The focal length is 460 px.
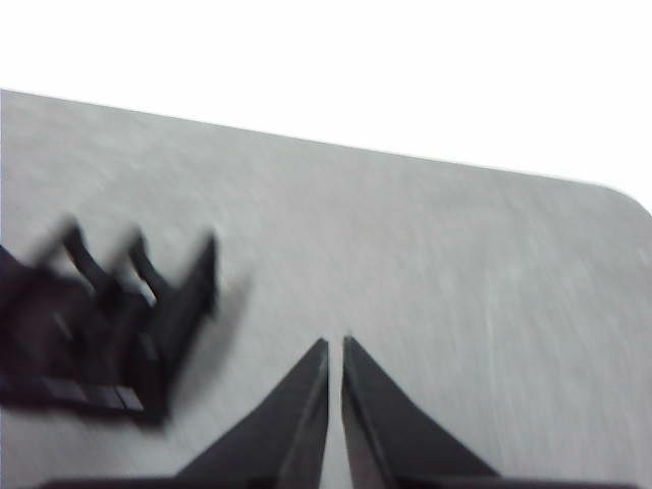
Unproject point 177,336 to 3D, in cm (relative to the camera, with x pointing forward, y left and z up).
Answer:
(29.8, 10.1, -6.1)

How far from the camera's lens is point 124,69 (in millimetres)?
680

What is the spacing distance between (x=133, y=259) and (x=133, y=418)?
0.11 m

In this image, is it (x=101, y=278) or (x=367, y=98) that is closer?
(x=101, y=278)

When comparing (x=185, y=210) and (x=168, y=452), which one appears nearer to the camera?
(x=168, y=452)

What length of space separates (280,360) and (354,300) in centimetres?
9.6

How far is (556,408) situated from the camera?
34.4 cm

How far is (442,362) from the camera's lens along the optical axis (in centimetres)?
36.5

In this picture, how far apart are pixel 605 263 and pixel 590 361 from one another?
17.9 cm

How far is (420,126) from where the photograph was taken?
68.2cm

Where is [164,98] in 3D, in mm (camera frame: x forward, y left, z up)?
(697, 256, 219)

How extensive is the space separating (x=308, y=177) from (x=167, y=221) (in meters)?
0.20

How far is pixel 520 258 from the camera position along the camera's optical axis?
508mm

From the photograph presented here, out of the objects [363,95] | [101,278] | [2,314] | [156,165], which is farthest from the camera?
[363,95]

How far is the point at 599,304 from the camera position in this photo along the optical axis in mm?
457

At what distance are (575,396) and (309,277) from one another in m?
0.24

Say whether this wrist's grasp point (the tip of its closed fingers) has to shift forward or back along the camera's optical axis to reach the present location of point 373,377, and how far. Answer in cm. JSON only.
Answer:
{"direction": "back", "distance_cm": 2.7}

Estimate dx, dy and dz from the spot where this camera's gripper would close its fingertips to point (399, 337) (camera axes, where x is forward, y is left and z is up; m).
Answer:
(0.258, -0.054, -0.049)

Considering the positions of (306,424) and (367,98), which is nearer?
(306,424)

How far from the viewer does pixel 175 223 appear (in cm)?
46.9

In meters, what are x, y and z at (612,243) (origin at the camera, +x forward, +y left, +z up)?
(0.564, -0.340, -0.001)

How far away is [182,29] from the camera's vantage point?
0.64 metres

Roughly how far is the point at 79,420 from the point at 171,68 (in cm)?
53.9

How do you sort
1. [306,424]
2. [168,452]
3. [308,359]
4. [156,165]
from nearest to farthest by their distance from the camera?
[306,424], [308,359], [168,452], [156,165]

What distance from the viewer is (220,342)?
0.35 meters

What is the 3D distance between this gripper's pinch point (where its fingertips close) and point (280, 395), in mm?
35

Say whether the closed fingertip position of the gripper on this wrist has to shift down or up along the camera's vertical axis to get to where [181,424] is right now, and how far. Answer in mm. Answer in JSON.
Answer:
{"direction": "down", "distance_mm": 85}
